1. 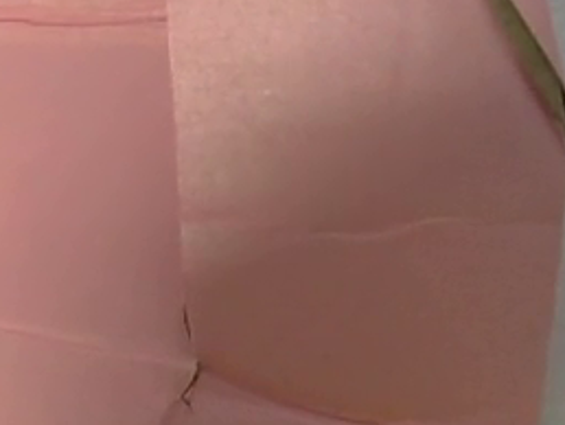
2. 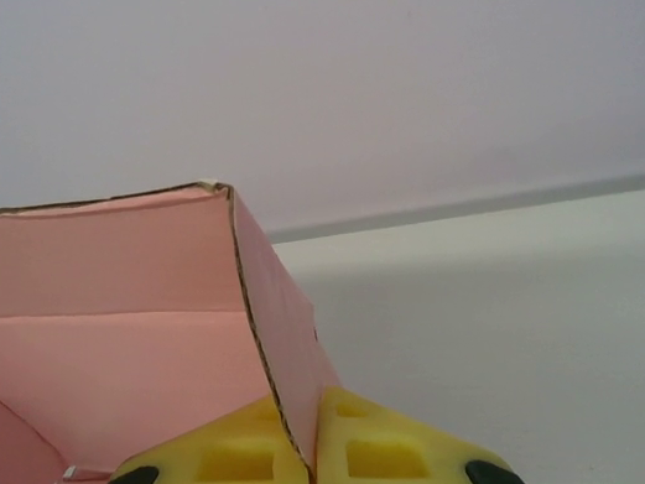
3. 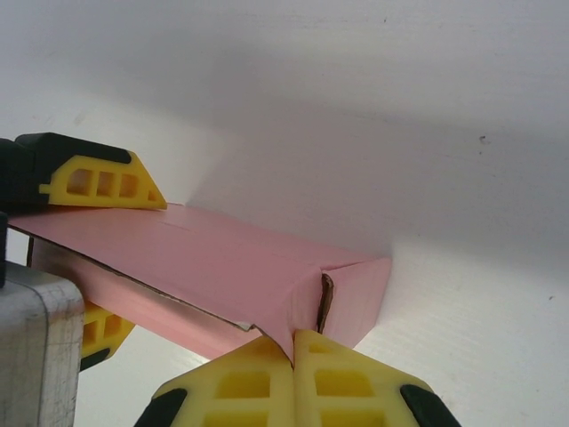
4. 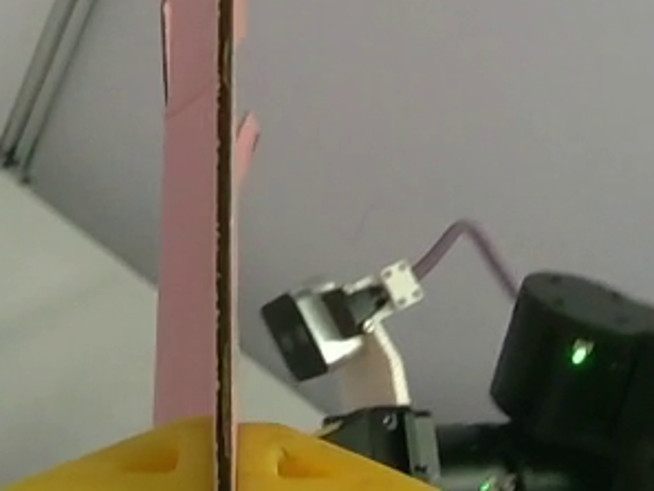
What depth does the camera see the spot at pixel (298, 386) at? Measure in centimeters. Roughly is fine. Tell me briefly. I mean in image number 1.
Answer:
Approximately 9 centimeters.
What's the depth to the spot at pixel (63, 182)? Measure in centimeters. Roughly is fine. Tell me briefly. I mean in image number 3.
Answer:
The spot at pixel (63, 182) sits about 14 centimeters away.
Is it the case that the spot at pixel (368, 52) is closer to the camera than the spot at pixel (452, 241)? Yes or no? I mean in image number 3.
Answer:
No
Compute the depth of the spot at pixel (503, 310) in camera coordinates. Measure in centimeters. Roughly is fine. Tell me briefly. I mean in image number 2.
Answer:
Roughly 31 centimeters.
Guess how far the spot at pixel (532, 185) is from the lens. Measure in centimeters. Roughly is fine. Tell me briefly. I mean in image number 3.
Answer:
Approximately 17 centimeters.
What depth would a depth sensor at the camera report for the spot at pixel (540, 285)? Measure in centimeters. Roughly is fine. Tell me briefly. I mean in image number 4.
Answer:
It's roughly 37 centimeters from the lens.
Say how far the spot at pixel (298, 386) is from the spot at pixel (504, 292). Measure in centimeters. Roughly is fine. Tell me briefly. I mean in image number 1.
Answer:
Somewhere around 2 centimeters.
